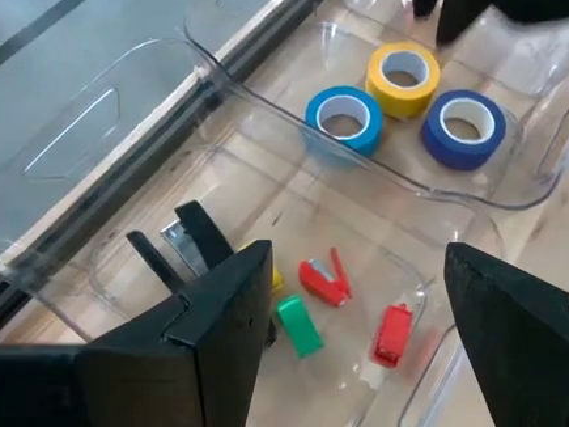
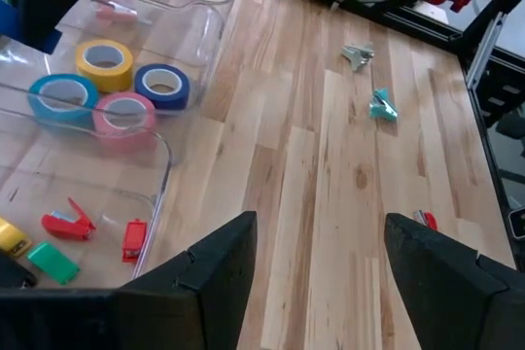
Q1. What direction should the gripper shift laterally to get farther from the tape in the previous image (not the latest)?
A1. left

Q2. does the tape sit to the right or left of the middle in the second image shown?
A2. left

